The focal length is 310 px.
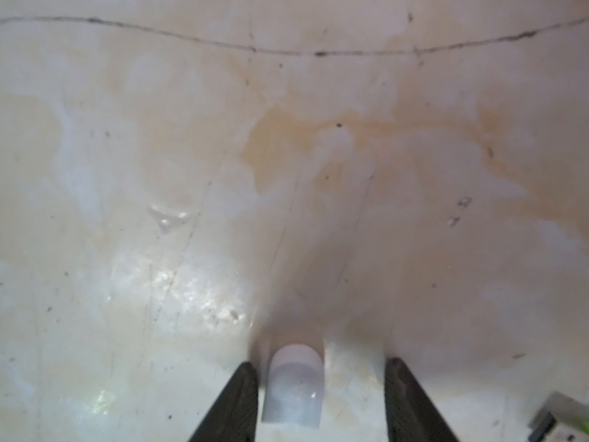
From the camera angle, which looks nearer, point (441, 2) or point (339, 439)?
point (441, 2)

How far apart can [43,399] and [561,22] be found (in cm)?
17.5

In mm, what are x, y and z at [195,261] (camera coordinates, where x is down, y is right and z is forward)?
(10, -27, 91)

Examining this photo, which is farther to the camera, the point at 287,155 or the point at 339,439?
the point at 339,439

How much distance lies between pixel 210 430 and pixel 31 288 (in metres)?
0.066

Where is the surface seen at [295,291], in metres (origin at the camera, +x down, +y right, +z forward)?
(0.018, 0.001, 0.091)

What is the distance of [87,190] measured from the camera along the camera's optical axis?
87 millimetres

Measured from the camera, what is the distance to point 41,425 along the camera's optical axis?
0.114 m

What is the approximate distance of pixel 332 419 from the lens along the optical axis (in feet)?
0.339

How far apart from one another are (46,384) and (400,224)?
0.118 meters

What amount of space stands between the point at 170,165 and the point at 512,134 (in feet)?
0.284

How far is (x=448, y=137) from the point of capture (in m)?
0.074

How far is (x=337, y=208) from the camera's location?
8.2 cm

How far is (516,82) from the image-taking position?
69mm

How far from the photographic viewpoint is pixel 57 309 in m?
0.100

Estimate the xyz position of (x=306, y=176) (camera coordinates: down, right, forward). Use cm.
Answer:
(-1.1, 0.3, 8.0)

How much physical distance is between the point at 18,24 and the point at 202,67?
0.043 m

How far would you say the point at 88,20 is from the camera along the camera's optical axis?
0.074 meters

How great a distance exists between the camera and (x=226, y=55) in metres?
0.073

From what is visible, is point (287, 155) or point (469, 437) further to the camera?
point (469, 437)

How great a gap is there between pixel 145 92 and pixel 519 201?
0.098m
